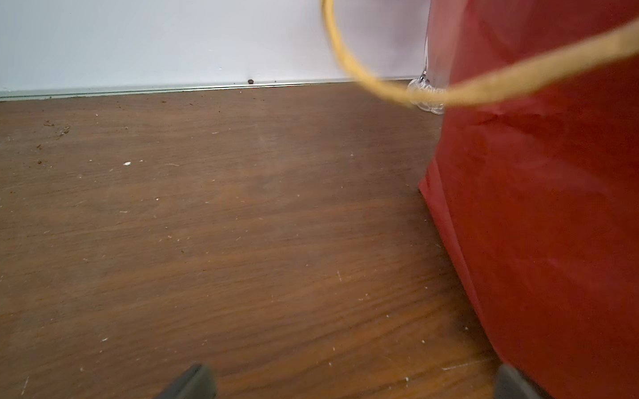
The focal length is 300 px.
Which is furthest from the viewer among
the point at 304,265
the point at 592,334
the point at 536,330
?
the point at 304,265

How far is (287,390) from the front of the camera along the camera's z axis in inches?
7.51

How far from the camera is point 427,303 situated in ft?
0.75

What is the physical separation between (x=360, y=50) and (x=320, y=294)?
0.38 metres

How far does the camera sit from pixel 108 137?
0.34 m

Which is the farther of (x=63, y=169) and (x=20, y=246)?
(x=63, y=169)

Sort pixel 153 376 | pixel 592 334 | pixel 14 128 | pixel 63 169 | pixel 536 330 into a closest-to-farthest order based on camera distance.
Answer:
pixel 592 334, pixel 536 330, pixel 153 376, pixel 63 169, pixel 14 128

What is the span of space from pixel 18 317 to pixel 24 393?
2.01 inches

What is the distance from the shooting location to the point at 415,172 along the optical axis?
32.8 centimetres

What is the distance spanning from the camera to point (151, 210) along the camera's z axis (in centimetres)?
28.2

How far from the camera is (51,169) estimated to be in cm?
31.2

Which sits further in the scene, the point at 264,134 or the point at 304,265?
the point at 264,134

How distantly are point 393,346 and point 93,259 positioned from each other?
0.23 metres

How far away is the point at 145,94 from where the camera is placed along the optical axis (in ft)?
1.32

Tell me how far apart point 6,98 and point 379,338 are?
0.49 metres

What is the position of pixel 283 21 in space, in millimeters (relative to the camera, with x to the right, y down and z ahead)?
(-48, -233, 419)

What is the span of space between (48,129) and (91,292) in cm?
22.1

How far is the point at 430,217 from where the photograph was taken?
0.29 metres

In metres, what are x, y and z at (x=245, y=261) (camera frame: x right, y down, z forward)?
(-0.058, 0.047, 0.249)

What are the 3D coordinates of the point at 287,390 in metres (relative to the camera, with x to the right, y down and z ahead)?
(-0.019, 0.111, 0.191)

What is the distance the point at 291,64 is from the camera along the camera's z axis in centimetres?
45.8

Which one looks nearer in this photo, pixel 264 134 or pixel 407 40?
pixel 264 134

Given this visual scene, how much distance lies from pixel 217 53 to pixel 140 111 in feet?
0.41
